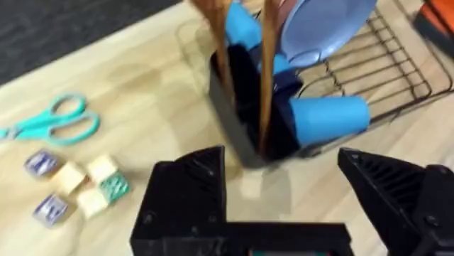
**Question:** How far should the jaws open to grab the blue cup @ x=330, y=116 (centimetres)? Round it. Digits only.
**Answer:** 6

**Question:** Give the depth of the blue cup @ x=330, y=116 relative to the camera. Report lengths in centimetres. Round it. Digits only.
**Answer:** 34

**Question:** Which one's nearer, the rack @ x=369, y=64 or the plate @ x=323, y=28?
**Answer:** plate

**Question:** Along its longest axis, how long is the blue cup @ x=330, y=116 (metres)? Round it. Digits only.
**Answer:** 0.10

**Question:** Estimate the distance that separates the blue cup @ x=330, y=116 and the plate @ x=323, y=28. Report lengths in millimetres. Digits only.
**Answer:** 180

